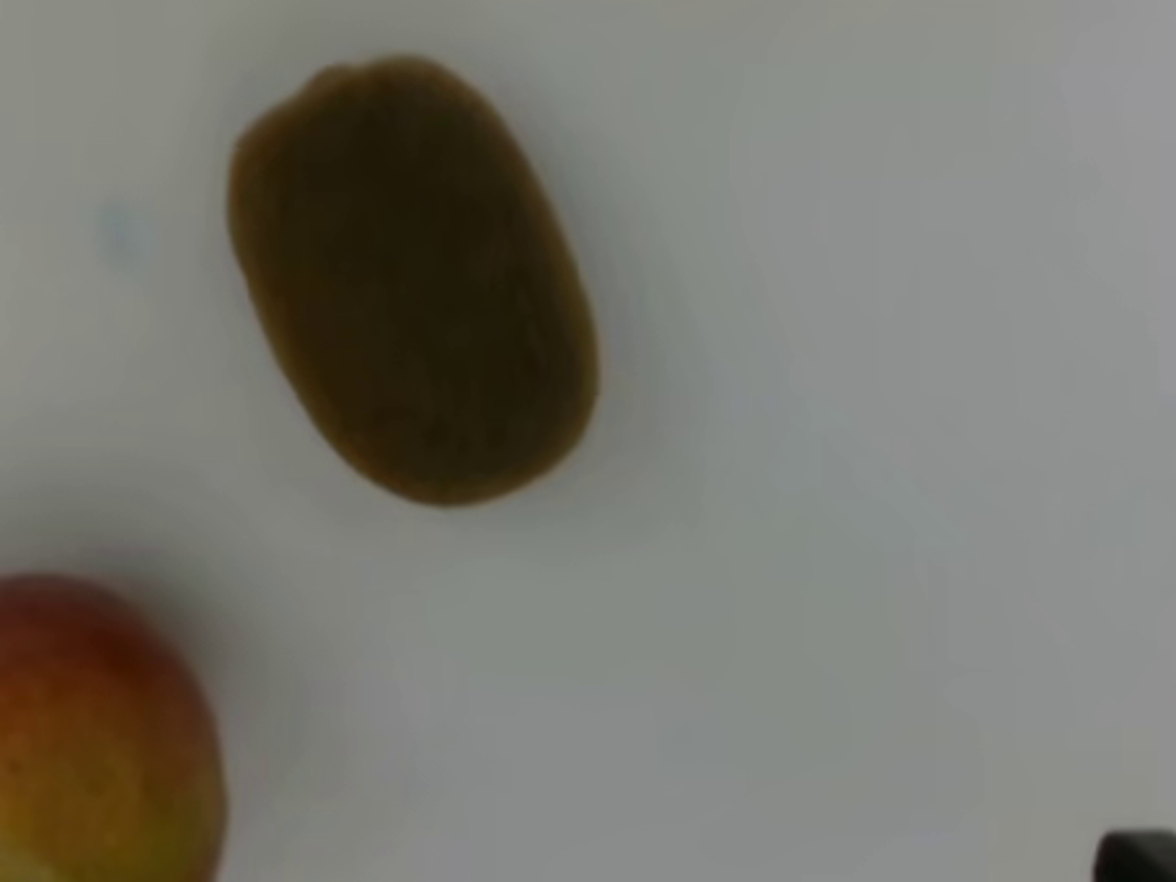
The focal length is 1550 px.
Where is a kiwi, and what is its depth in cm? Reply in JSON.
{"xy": [412, 272], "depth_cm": 26.0}
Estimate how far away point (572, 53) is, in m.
0.301
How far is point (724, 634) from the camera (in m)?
0.325
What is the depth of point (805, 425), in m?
0.323
